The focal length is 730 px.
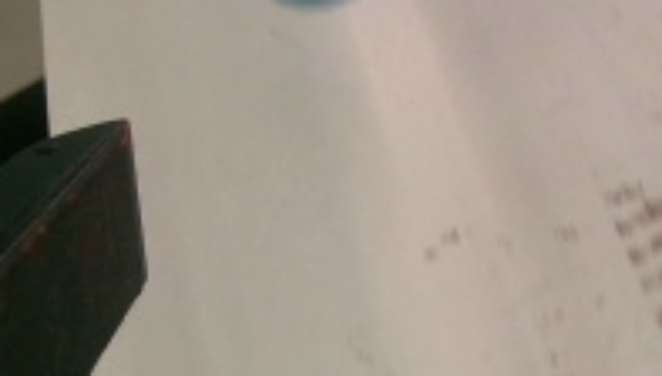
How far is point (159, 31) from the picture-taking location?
0.358 meters

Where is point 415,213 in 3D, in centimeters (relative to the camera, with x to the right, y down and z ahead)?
(3.4, 1.0, 29.4)

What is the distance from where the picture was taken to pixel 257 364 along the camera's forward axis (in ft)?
0.961

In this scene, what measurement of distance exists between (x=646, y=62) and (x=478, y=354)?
0.135 meters

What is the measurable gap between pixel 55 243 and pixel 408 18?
266 mm

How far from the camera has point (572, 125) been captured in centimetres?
28.6

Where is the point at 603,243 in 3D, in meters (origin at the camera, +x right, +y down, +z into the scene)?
(0.102, 0.021, 0.270)

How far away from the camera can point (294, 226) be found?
1.005 feet

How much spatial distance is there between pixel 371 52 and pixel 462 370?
140 mm

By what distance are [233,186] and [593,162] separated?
0.491ft

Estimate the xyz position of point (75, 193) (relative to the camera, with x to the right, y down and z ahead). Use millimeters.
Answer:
(-26, 0, 80)

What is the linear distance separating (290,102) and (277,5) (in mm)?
53

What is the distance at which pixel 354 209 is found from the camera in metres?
0.301

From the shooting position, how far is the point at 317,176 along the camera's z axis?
0.310 metres

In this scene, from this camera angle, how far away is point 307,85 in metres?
0.325

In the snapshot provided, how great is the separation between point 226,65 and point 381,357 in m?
0.150

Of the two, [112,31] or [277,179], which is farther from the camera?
[112,31]

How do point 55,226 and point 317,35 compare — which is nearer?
point 55,226

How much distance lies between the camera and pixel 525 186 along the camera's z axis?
0.932ft

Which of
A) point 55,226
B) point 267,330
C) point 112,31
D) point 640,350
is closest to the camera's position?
point 55,226

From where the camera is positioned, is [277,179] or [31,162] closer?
[31,162]

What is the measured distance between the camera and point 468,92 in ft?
0.994

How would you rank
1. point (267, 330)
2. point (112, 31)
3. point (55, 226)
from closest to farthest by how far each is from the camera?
point (55, 226) → point (267, 330) → point (112, 31)
